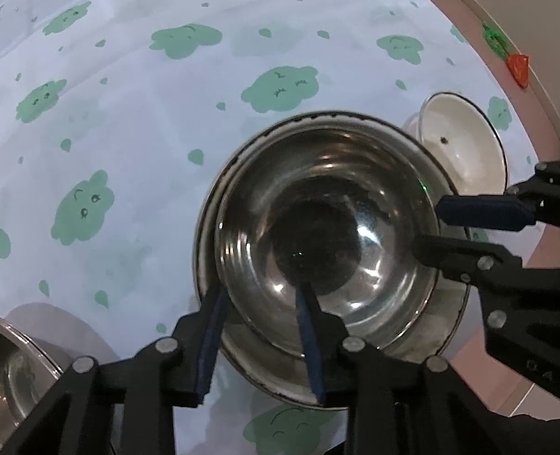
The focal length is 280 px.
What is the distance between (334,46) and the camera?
22.9 centimetres

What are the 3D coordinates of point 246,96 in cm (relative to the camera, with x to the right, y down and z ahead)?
(-2.6, -10.5, 20.9)

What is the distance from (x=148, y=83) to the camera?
19.7 centimetres

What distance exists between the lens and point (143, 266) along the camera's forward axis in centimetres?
18.1

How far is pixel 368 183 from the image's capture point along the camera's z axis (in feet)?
0.546

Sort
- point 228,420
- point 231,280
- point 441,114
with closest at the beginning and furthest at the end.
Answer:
1. point 231,280
2. point 228,420
3. point 441,114

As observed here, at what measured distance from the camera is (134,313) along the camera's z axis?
17.5 cm

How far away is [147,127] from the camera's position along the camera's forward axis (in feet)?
0.634

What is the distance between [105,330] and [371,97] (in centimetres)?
29.3

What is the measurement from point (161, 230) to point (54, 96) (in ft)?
0.588

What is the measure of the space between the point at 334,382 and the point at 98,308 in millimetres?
181

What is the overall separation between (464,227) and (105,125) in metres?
0.272

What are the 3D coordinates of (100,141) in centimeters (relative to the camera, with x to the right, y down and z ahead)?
(-14.3, -6.9, 18.6)

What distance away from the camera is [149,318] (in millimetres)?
176

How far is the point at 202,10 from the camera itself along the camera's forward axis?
8.44 inches

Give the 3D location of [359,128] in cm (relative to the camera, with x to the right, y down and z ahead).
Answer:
(4.6, -5.6, 14.9)

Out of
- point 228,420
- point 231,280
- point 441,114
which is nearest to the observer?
point 231,280

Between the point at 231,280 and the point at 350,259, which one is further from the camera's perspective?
the point at 350,259

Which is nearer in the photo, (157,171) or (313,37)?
(157,171)

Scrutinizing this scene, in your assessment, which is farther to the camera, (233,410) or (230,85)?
(230,85)

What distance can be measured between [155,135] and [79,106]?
0.087 meters

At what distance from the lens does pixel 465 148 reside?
23.2cm

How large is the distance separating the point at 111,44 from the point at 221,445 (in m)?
0.365
